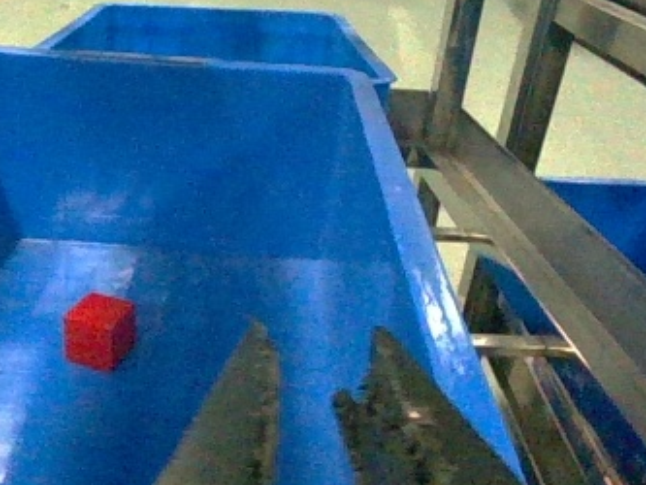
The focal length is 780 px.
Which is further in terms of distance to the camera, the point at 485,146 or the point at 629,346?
the point at 485,146

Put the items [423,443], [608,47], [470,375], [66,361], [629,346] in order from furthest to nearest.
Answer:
[608,47], [629,346], [66,361], [470,375], [423,443]

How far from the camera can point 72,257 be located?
2.108ft

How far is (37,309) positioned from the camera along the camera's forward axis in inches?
22.51

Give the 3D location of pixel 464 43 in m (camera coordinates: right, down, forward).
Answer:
(0.183, -0.260, 1.022)

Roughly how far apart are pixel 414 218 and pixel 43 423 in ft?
0.859

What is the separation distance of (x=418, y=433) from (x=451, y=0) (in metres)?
0.997

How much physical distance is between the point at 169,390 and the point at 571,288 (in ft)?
1.286

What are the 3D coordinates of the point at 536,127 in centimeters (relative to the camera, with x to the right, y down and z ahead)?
(27.7, -15.2, 104.3)

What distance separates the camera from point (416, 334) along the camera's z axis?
29.8 centimetres

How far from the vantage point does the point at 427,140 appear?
1.093 metres

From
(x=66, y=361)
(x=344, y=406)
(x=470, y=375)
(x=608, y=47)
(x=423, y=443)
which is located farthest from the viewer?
(x=608, y=47)

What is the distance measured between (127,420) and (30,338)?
0.111 metres

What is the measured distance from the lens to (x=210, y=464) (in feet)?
0.243

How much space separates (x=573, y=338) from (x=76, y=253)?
1.368ft

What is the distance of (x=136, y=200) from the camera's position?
2.144 ft

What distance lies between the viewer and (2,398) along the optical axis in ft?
1.581

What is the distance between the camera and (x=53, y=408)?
481mm

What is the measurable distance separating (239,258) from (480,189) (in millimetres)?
409

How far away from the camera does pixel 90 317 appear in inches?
20.03

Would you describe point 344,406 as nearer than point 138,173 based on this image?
Yes

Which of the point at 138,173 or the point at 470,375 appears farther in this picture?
the point at 138,173

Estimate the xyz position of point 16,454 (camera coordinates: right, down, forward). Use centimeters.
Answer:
(-17.6, 12.2, 44.3)
